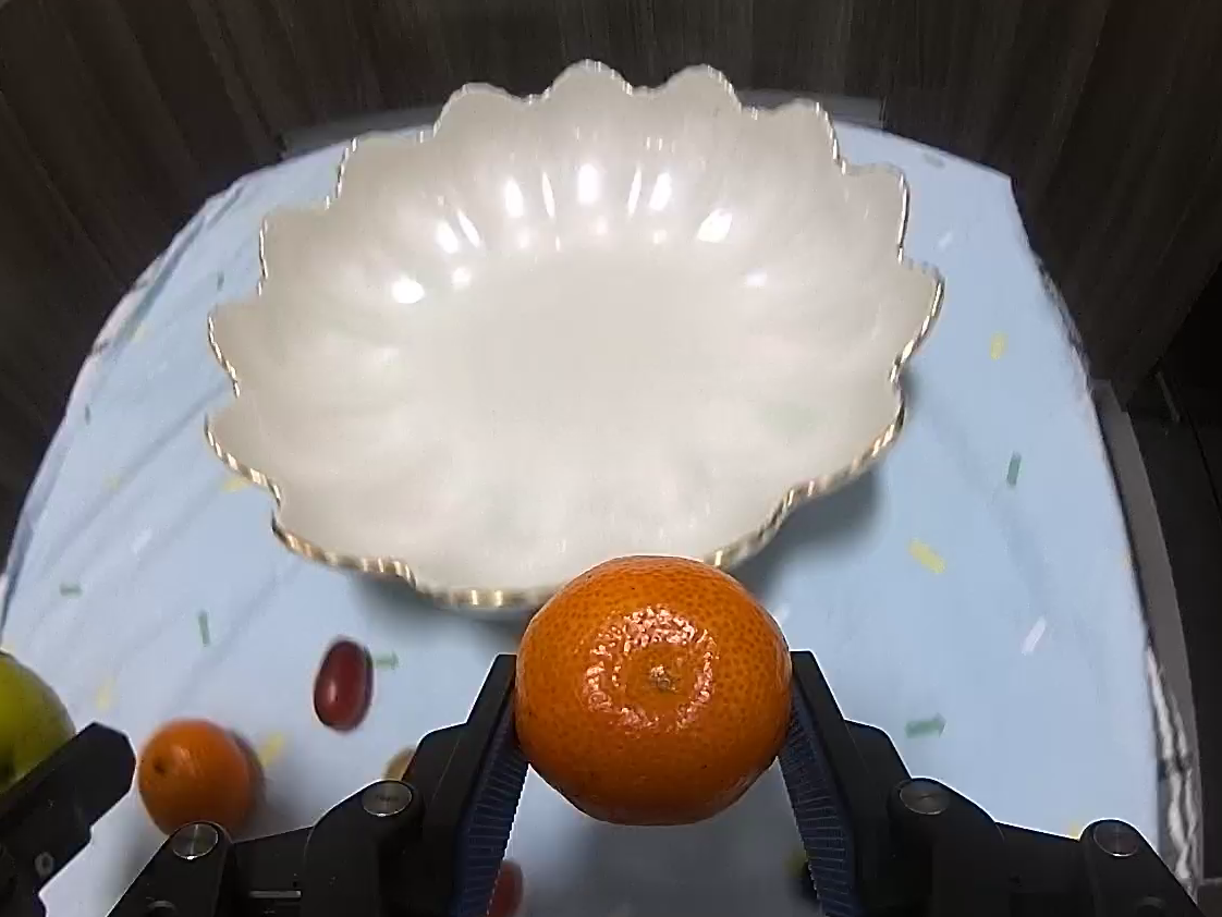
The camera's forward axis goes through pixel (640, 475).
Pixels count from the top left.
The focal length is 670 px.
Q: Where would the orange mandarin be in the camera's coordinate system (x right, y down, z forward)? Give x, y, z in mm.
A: (0, 27, 92)
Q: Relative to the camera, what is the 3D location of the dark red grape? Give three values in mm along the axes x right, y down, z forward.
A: (-109, 65, 213)
